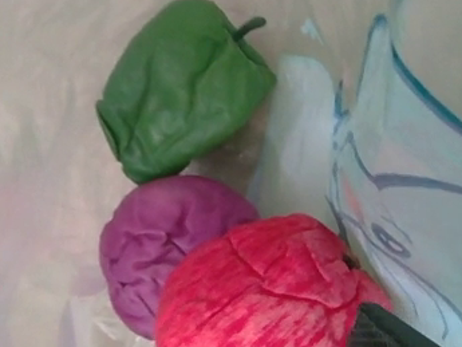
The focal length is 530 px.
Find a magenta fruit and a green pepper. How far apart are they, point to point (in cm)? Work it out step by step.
Magenta fruit: at (170, 249), depth ≈ 21.1 cm
Green pepper: at (184, 89), depth ≈ 23.1 cm
Gap in the image plane ≈ 6.7 cm
Depth gap = 23.1 - 21.1 = 2.0 cm
Straight-line distance = sqrt(gap in the image plane^2 + depth gap^2) = sqrt(6.7^2 + 2.0^2) = 7.0 cm
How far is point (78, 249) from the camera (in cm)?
31.7
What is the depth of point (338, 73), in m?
0.247
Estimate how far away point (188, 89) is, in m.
0.231
